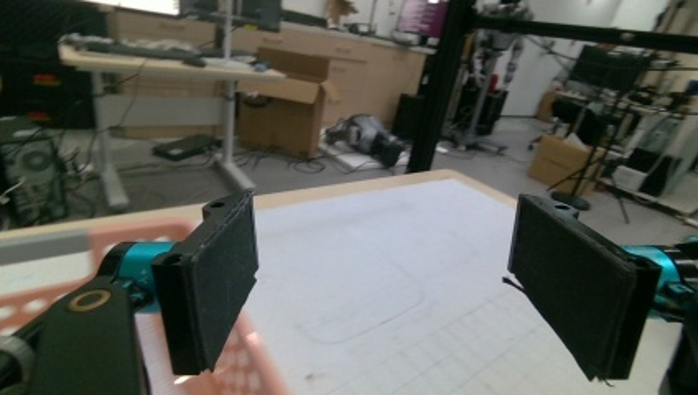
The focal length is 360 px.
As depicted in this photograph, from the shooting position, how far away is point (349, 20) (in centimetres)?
313.6

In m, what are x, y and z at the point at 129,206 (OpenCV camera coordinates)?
(-0.973, 0.040, 1.570)

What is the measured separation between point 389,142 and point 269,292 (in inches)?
91.18

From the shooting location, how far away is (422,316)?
34.1cm

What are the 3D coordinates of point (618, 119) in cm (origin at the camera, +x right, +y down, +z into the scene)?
(217.5, -63.3, 286.7)

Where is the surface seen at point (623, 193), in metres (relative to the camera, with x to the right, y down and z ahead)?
(2.252, -0.034, 2.916)

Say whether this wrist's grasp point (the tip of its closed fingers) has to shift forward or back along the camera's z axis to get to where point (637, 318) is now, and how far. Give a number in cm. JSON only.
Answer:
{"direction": "back", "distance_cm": 5.1}

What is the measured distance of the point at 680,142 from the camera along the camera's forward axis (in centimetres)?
279.9

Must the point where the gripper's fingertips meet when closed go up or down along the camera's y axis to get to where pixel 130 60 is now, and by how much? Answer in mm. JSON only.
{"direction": "up", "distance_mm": 510}

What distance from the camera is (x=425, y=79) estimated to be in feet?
11.750

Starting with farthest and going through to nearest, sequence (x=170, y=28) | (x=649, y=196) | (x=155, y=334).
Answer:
1. (x=649, y=196)
2. (x=170, y=28)
3. (x=155, y=334)

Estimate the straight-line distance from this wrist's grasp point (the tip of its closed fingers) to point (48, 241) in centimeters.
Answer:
23.1

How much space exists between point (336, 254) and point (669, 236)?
9.508 feet

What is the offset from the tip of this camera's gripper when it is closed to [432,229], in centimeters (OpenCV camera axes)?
(10.8, 3.8, 39.3)

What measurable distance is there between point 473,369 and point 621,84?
344.2cm

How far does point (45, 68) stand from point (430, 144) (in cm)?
210.3

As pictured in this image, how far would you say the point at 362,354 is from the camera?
0.290m

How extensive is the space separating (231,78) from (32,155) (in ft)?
2.417

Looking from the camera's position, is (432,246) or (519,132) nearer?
(432,246)

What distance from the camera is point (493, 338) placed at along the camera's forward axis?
0.332 m

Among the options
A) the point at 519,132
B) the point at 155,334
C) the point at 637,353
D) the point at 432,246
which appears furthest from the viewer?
the point at 519,132

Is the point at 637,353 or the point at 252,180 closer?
the point at 637,353

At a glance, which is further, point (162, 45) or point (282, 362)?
point (162, 45)

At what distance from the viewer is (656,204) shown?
9.244 feet

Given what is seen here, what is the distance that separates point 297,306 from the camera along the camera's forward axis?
0.325 metres

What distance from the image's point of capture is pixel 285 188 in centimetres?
203.1

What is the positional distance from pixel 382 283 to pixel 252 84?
201.6cm
